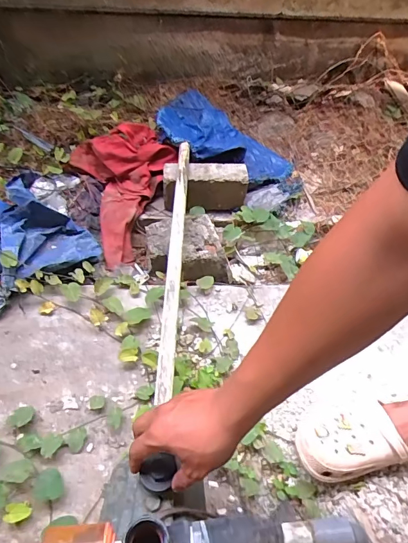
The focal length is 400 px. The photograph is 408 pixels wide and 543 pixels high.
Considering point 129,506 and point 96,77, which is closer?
point 129,506

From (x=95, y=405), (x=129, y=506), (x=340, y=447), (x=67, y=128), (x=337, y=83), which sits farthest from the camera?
(x=337, y=83)

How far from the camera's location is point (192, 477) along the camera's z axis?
17.15 inches

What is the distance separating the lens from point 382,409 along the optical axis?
0.68 metres

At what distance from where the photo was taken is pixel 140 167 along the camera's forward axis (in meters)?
1.01

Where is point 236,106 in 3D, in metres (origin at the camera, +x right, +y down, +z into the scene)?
(0.103, -0.519, 1.255)

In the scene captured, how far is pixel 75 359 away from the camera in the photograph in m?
0.77

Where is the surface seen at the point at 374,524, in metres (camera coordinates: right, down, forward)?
(0.267, 0.396, 0.632)

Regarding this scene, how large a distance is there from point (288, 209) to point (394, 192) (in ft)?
2.66

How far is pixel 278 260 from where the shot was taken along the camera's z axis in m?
0.97

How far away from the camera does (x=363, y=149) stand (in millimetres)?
1162

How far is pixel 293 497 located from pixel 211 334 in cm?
31.9

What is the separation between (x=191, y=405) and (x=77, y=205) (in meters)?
0.71

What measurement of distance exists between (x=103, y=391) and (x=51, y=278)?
25.3 cm

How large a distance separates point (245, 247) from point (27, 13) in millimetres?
843

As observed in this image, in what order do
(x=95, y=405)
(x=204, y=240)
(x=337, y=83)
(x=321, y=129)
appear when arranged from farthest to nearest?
(x=337, y=83), (x=321, y=129), (x=204, y=240), (x=95, y=405)

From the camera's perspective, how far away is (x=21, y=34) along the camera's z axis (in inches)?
41.92

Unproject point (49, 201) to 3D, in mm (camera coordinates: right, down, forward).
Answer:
(-383, -173, 996)

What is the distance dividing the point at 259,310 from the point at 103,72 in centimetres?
85.6

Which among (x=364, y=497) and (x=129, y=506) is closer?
(x=129, y=506)

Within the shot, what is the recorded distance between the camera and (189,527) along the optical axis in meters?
0.41

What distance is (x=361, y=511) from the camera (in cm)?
64.0

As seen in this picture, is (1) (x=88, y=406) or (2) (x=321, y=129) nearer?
(1) (x=88, y=406)
